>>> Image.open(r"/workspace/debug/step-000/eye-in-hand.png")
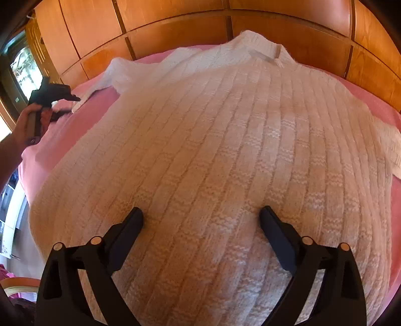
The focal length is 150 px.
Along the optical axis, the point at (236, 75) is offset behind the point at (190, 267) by 4.5 in.
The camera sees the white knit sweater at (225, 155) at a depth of 4.9 in.
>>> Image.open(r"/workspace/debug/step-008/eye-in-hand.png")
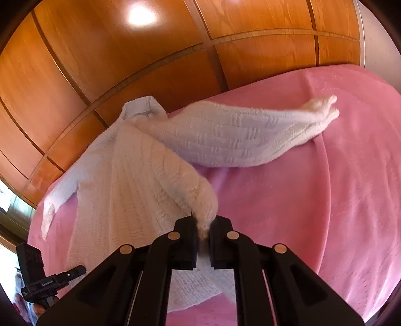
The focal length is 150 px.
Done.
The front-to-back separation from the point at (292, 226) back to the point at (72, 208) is 7.0 in.
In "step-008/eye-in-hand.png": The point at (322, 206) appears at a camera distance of 5.6 in.
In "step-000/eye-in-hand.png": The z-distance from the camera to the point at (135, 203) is 4.5 in.
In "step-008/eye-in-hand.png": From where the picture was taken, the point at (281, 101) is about 10.6 in away.
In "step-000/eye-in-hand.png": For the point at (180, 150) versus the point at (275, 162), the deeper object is the point at (180, 150).
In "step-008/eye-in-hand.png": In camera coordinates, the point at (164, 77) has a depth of 16.3 in.
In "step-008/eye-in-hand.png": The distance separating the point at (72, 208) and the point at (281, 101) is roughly 23.5 in.
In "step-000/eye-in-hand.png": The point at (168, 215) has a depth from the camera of 4.1 in.
